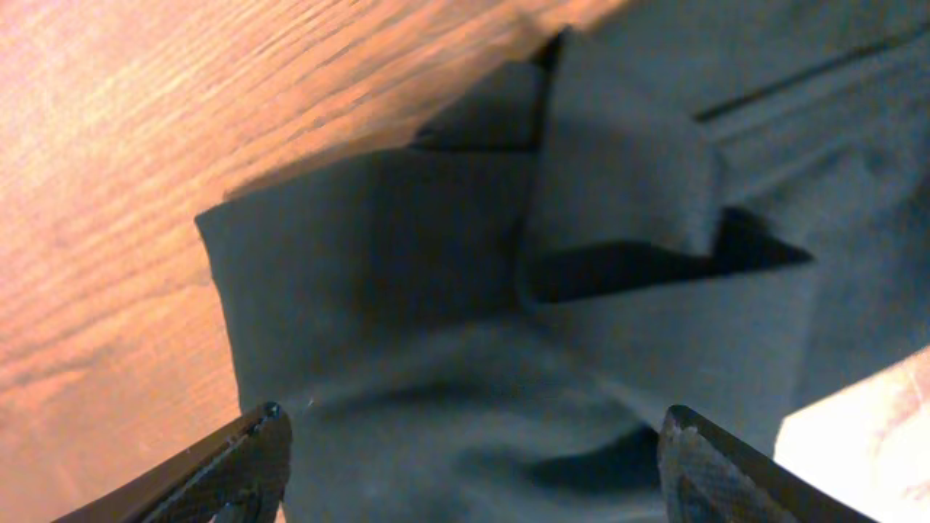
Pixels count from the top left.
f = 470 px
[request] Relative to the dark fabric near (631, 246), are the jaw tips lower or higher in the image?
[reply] Lower.
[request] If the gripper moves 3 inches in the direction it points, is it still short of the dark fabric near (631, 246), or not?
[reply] Yes.
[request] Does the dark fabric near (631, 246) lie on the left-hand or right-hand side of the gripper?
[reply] right
